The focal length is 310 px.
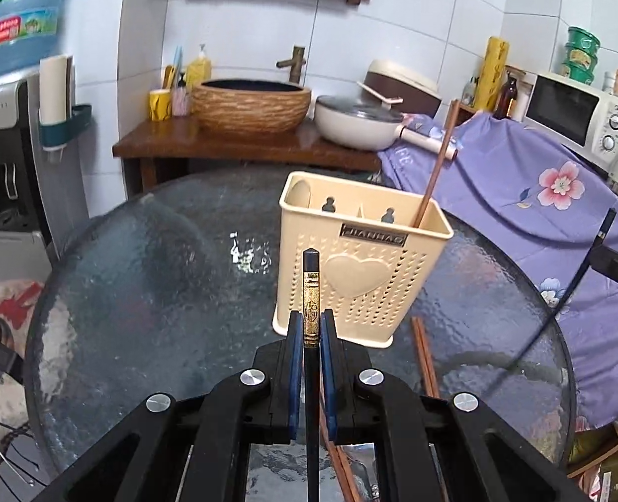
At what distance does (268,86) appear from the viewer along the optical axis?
1009mm

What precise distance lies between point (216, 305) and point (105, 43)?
825mm

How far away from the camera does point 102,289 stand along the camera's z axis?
0.319m

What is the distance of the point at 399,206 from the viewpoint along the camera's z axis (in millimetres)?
290

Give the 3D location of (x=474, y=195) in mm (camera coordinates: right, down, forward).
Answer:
(487, -161, 794)

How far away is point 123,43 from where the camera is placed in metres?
0.603

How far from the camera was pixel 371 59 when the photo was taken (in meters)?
1.062

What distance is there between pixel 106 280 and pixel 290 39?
1.091 m

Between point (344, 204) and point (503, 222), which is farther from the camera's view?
point (503, 222)

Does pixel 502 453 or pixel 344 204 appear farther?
pixel 344 204

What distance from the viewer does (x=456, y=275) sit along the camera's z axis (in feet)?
1.489

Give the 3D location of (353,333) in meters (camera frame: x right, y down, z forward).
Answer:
(0.047, 0.087, 0.314)

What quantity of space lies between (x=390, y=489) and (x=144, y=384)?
274 millimetres

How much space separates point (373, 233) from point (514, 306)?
35.0cm

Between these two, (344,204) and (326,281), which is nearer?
(326,281)

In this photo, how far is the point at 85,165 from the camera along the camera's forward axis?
77.0 cm

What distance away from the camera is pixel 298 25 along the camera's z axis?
3.104ft

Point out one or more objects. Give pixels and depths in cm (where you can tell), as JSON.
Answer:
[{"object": "round glass table", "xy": [154, 284]}, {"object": "cream utensil holder", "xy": [358, 261], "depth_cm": 25.0}, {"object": "white pot", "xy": [358, 122], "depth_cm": 79.2}, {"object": "water dispenser", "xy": [0, 174]}, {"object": "purple flowered cloth", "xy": [537, 204], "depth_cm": 70.8}, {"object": "wooden counter", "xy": [214, 149], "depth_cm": 77.1}]
